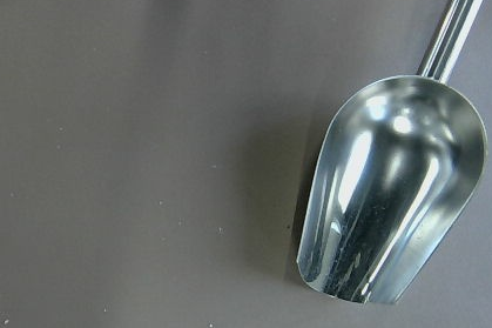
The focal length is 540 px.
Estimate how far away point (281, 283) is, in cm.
35.9
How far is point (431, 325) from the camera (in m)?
0.359
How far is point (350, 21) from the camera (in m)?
0.369
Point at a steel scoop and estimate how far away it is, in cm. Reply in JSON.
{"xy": [399, 167], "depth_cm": 34.4}
